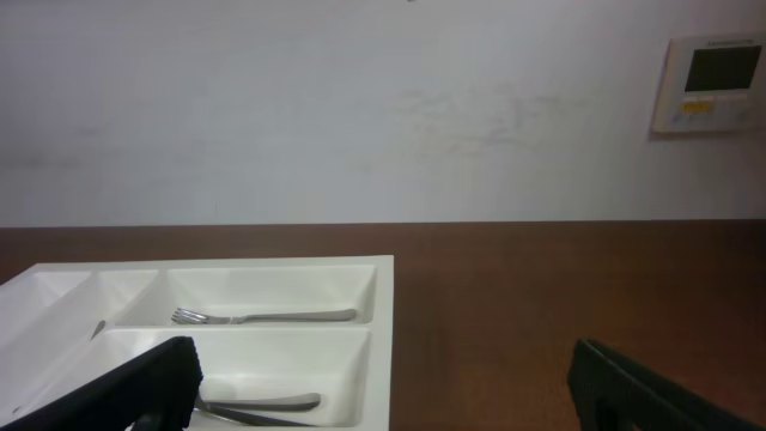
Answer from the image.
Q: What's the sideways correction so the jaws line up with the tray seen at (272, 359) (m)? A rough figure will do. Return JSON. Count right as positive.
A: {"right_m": -0.10}
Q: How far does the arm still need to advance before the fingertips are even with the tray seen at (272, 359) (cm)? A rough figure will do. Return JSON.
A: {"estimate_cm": 19}
